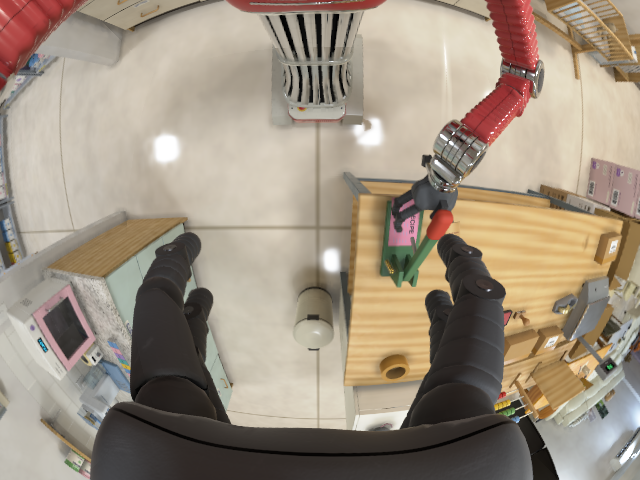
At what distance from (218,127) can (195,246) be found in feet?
4.829

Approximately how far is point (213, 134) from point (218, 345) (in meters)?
1.740

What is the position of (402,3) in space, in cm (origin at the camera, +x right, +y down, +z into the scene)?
(51.6, -148.0, 97.0)

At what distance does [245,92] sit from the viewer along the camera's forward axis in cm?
122.4

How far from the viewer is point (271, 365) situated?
2.028 metres

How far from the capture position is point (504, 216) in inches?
23.78

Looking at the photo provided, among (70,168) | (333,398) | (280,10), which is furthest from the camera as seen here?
(333,398)

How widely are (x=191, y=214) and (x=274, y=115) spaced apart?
2.830 ft

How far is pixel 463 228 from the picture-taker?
2.038 ft

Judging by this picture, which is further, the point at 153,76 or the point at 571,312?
the point at 153,76

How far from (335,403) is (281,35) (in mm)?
2931

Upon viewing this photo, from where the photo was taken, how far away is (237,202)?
58.15 inches

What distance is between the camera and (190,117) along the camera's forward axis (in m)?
1.268

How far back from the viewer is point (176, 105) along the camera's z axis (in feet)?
4.039

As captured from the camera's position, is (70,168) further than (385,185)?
Yes

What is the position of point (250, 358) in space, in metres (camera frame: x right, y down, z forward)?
(-0.631, 1.077, 2.001)

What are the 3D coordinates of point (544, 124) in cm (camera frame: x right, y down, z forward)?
(174.1, -89.6, 118.9)

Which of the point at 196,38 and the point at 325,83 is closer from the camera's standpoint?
the point at 325,83

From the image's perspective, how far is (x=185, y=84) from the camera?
1182 mm

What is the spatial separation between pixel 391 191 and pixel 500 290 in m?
1.186

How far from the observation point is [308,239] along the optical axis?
5.133ft

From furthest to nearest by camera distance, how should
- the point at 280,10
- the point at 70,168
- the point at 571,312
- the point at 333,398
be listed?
the point at 333,398 → the point at 70,168 → the point at 571,312 → the point at 280,10

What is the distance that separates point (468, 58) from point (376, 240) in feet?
4.931
